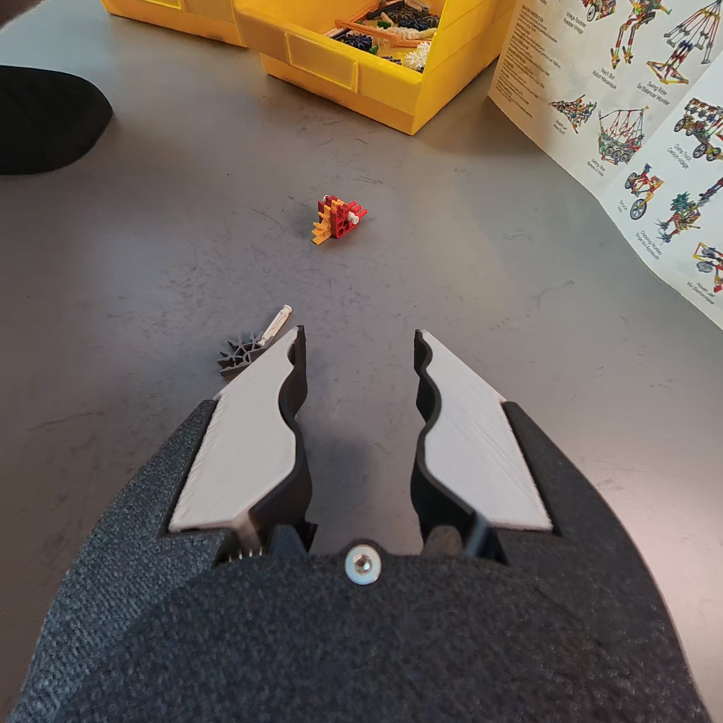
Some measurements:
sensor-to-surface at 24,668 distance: 124 millimetres
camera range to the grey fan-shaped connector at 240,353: 192 millimetres
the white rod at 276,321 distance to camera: 199 millimetres
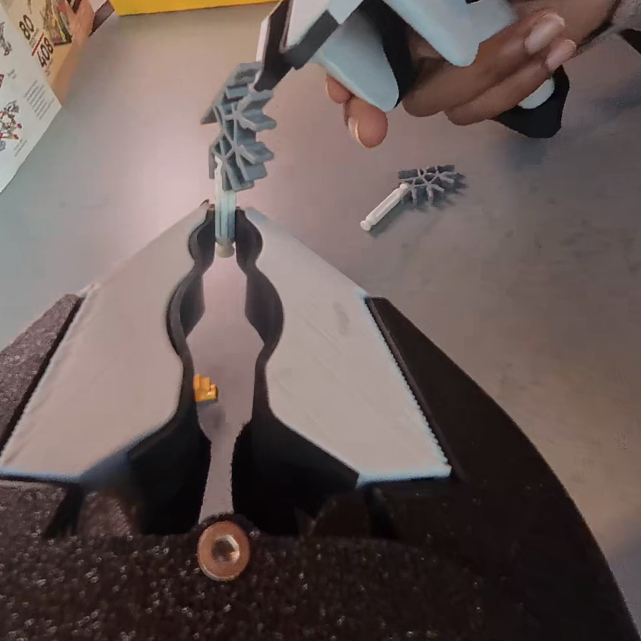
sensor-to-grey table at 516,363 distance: 204 millimetres
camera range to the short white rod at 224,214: 120 millimetres
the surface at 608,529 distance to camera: 176 millimetres
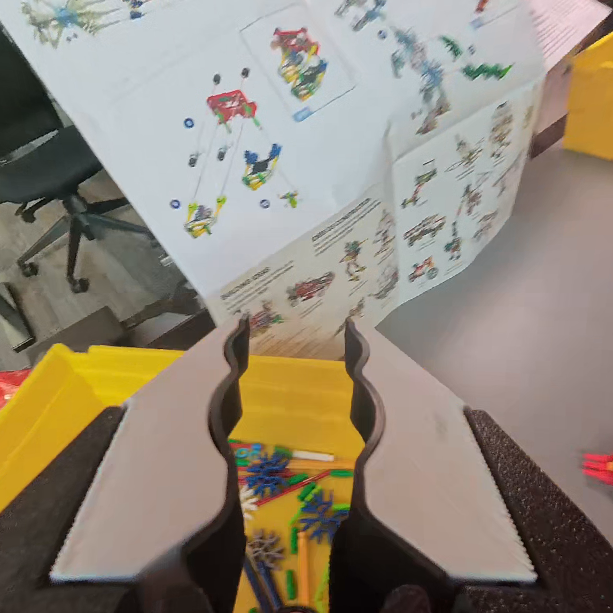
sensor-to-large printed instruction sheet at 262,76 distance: 322 millimetres
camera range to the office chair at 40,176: 1773 millimetres
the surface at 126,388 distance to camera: 351 millimetres
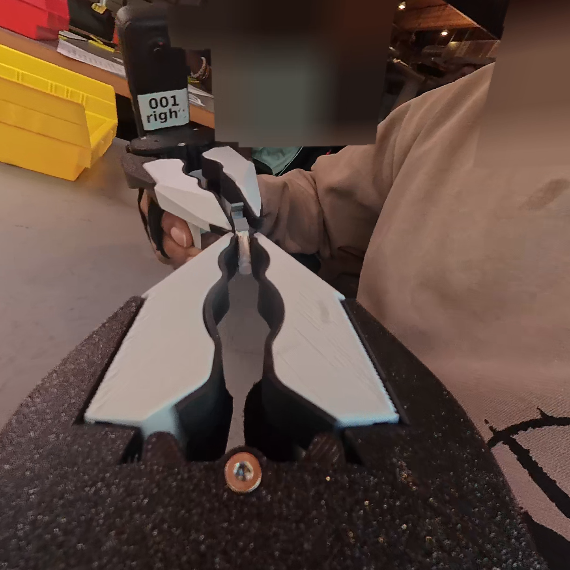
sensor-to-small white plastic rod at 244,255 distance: 137 millimetres
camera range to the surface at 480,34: 4953 millimetres
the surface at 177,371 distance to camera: 72 millimetres
